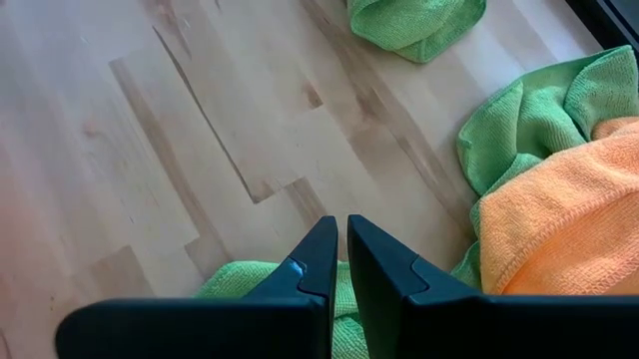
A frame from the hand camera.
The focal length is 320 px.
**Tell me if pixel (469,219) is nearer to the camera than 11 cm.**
no

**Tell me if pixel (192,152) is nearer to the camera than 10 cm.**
no

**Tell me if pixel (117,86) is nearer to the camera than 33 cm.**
yes

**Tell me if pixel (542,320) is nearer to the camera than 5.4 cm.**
yes

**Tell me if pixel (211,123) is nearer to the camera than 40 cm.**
yes

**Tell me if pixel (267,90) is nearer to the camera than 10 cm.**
no

